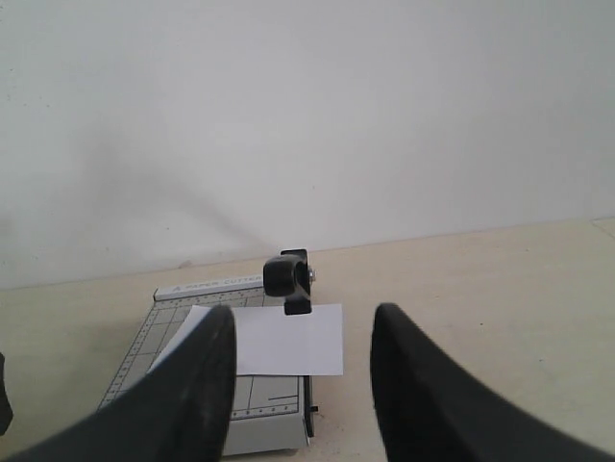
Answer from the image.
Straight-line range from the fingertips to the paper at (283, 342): 0.351 meters.
